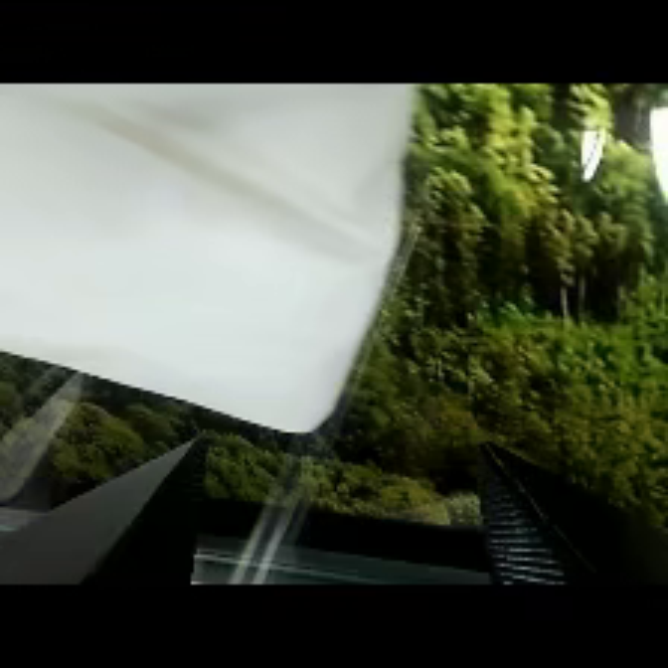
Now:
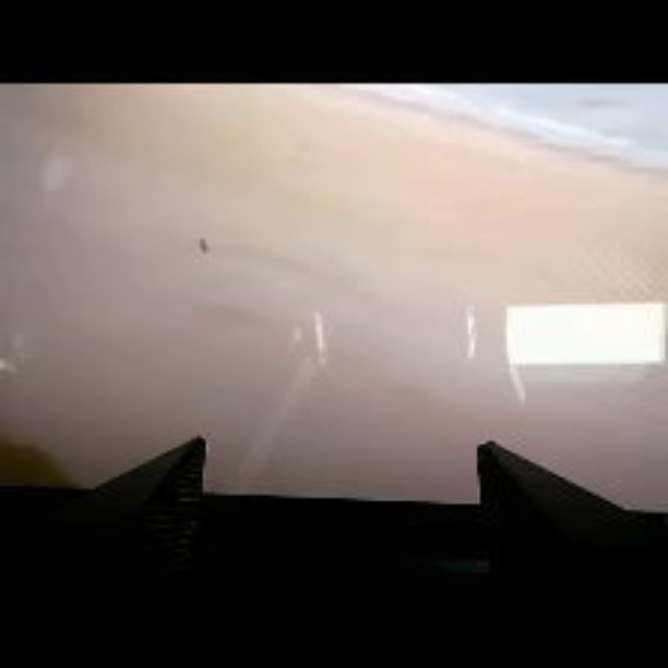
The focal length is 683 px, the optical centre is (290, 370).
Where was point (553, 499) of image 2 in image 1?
on the gripper
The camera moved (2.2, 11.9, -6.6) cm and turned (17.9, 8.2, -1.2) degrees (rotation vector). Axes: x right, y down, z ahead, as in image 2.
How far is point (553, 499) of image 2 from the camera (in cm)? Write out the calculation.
In image 1: it moves with the camera, so can't triangulate
Depth ≈ 13.6 cm
